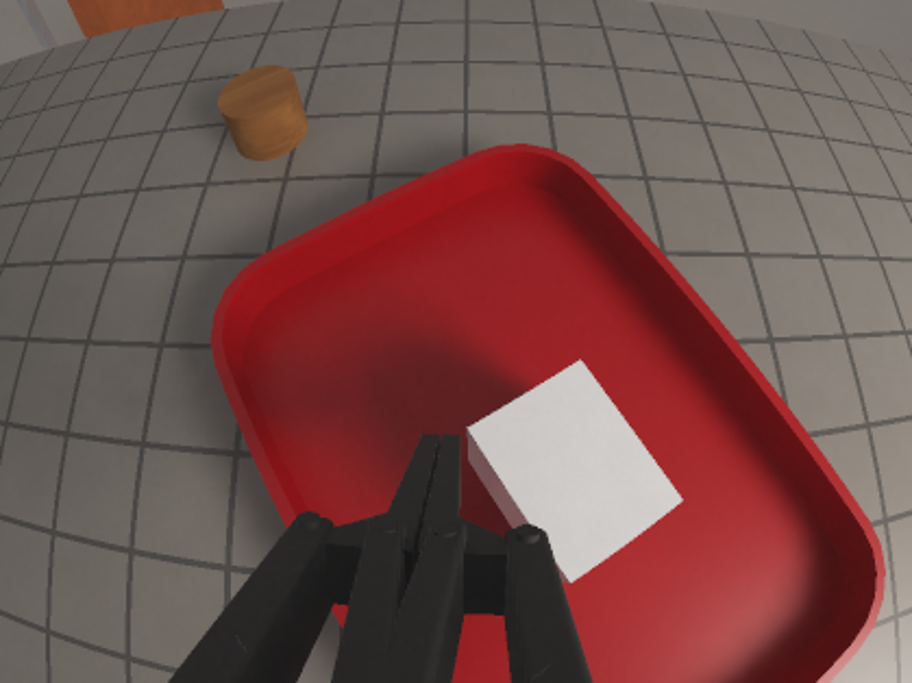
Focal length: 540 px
(1) I need to point straight at the block. How much left/right, how much up/down?
Solution: Shift it 0.037 m to the right and 0.003 m down.
(2) I need to point straight at the tray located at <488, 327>. How much left/right, how much up/down?
Solution: Shift it 0.013 m to the right and 0.025 m up.
(3) I need to point straight at point <395, 257>. How much left/right, how much up/down?
Solution: Shift it 0.027 m to the left and 0.053 m up.
